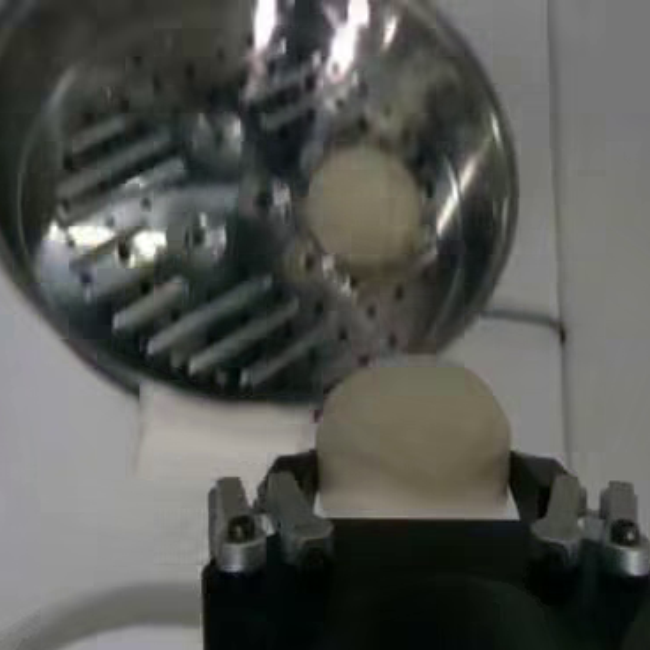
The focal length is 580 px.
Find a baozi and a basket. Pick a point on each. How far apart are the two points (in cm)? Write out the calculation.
Baozi: pixel (364, 205), depth ≈ 36.4 cm
Basket: pixel (152, 161), depth ≈ 37.1 cm
Offset across the image ≈ 14.0 cm
Depth offset = 37.1 − 36.4 = 0.7 cm
Total distance = √(offset across the image² + depth offset²) = √(14.0² + 0.7²) = 14.0 cm
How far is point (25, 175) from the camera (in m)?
0.335
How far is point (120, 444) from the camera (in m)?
0.457
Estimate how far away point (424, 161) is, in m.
0.398
